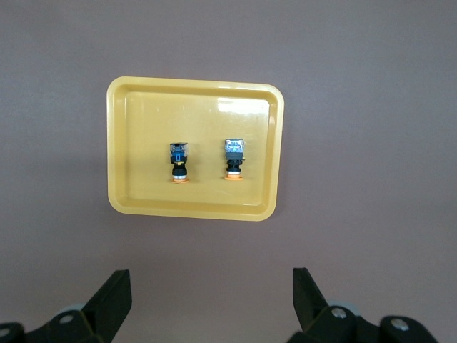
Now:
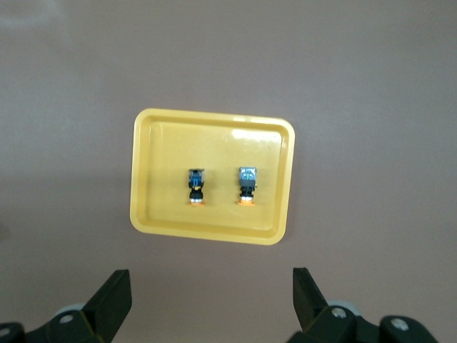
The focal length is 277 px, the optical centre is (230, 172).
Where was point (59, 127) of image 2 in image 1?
[21, 101]
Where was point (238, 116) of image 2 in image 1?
[221, 82]
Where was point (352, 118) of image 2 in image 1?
[345, 83]
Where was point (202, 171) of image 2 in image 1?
[185, 144]
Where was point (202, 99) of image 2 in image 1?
[181, 65]
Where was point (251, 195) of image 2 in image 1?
[239, 169]
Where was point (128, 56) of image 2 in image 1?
[94, 17]
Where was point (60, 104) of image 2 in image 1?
[19, 74]
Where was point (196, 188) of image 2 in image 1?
[179, 163]
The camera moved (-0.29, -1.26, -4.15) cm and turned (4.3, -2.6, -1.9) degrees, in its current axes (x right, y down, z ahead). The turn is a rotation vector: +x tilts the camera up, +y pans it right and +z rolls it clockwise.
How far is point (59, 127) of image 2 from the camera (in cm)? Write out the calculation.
In image 1: (21, 101)
Lens distortion: small
Without the rotation = (21, 101) rotated by (-4.3, 2.6, 1.9) degrees = (45, 118)
Shift in x = 45 - 59 = -14 px
Pixels from centre = 45 - 230 = -185 px
Depth = (focal length * move right - pixels from centre * move ahead) / shift = (277 * (-0.29) - (-185) * (-4.15)) / (-14) = (-80.33 - 767.75) / (-14) = -848.08 / (-14) = 60.6 cm
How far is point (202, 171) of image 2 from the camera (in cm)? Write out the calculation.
In image 1: (185, 144)
Lens distortion: small
Without the rotation = (185, 144) rotated by (-4.3, 2.6, 1.9) degrees = (199, 164)
Shift in y = 164 - 171 = -7 px, too small to triangulate
Depth ~ 56.8 cm
